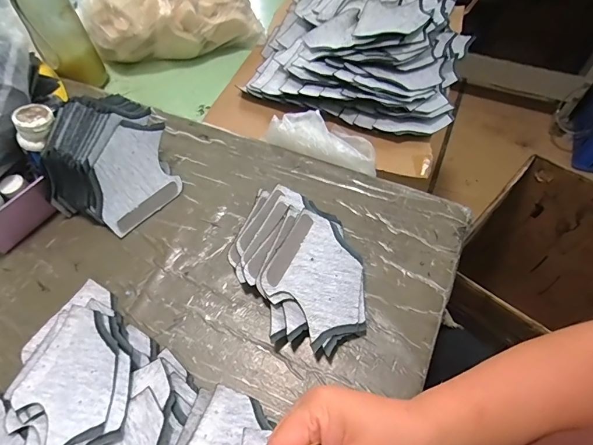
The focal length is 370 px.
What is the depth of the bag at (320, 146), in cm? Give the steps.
Edges: (270, 120), (375, 154)
Physical size ≈ 15.1 cm
Size in pixels = √((375 − 270)² + (154 − 120)²) = 110 px
Distance from the camera = focal length × physical size / size in pixels = 370 × 15.1 / 110 = 50.8 cm
